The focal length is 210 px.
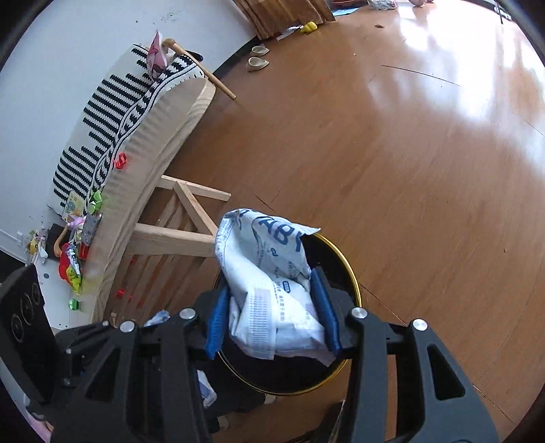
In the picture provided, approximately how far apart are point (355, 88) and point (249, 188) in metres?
0.619

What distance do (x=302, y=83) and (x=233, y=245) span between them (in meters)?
1.077

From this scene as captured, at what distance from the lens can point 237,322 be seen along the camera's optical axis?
3.63 inches

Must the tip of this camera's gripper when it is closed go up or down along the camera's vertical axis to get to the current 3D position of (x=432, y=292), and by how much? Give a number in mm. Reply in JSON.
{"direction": "down", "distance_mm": 119}

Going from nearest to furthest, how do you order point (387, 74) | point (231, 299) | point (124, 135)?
point (231, 299) < point (387, 74) < point (124, 135)

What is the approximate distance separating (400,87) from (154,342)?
94.1 centimetres

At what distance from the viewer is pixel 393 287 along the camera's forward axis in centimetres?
41.1

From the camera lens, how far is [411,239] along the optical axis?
1.387 feet

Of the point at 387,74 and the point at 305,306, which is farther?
the point at 387,74

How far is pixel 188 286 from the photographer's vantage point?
69.2 centimetres

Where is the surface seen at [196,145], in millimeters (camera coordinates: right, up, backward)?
(-522, 528, -1271)

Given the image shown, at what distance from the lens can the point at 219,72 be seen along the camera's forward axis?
165.4cm

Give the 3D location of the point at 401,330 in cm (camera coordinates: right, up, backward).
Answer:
(5.4, -4.5, -6.8)

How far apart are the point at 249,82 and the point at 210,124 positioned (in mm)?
421

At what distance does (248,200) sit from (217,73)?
1743 millimetres

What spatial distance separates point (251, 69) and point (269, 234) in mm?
1698

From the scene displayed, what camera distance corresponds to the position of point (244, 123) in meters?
1.019

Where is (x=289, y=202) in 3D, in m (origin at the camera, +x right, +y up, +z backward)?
(0.050, 0.067, -0.667)

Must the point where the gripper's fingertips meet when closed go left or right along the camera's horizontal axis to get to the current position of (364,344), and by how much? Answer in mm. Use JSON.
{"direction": "right", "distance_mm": 30}

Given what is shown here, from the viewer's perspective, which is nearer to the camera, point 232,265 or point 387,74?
point 232,265

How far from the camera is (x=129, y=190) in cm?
25.4

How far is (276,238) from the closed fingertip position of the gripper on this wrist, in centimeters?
3.2

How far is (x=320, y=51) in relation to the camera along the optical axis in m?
0.951

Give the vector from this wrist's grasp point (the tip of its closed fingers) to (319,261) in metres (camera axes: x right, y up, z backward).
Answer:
(0.038, 0.004, -0.045)

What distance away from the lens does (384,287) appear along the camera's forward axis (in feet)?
1.392

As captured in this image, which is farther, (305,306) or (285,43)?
(285,43)

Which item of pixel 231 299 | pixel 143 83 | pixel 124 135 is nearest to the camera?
pixel 231 299
